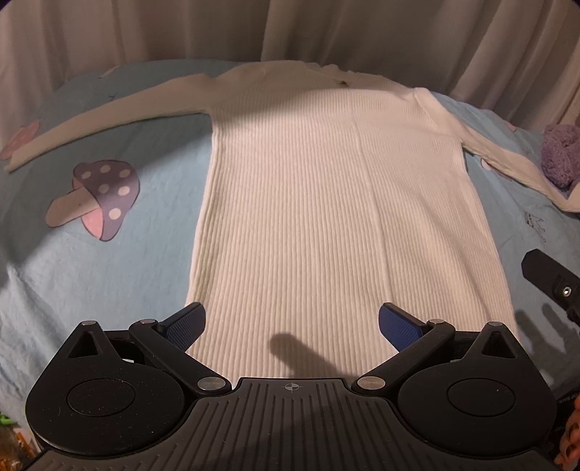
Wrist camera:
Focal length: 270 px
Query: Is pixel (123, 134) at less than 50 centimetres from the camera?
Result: yes
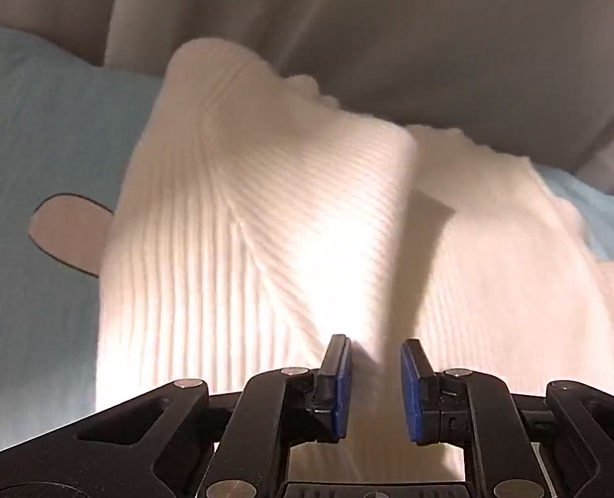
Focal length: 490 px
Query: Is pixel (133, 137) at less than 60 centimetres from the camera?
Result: yes
